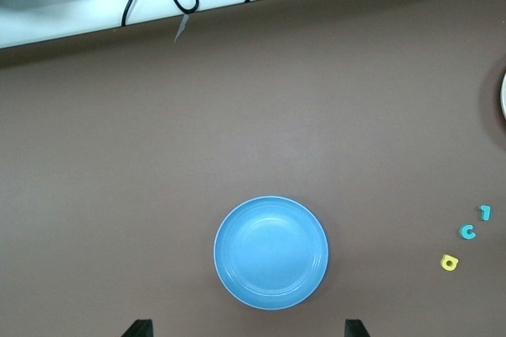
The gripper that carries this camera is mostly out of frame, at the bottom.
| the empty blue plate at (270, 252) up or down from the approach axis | down |
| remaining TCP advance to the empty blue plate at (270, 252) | 40.6 centimetres |
